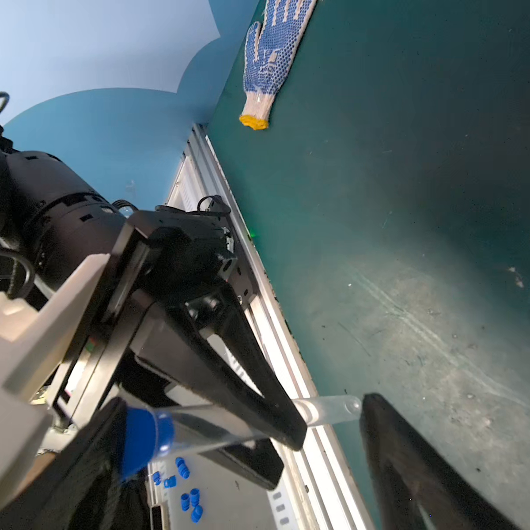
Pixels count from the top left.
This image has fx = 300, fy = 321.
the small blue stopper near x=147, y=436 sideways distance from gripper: 2.9 centimetres left
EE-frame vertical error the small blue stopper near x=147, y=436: 0.2 centimetres down
